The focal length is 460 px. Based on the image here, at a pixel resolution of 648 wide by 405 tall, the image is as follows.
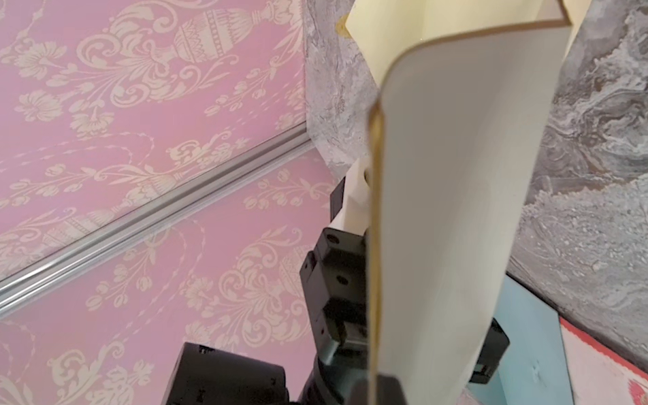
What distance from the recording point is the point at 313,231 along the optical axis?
2.741 ft

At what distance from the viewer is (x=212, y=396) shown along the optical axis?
24.8cm

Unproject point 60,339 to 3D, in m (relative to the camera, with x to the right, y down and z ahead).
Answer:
(-0.402, 0.191, 0.782)

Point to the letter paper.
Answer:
(458, 182)

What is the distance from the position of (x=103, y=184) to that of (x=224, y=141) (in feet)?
0.604

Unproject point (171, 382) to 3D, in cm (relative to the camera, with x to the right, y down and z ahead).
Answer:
(-7.4, 8.1, 24.7)

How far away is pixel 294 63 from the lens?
69.5 cm

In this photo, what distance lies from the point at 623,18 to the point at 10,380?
887 millimetres

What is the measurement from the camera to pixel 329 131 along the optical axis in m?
0.686

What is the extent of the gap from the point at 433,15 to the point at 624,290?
20.9cm

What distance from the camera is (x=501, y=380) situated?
518mm

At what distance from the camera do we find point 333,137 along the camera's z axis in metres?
0.683

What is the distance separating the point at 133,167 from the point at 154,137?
64mm

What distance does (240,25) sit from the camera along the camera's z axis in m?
0.564

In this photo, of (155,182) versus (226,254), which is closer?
(155,182)

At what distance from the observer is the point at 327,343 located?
0.214m

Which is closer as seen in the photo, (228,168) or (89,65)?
(89,65)

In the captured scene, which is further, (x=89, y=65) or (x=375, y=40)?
(x=89, y=65)
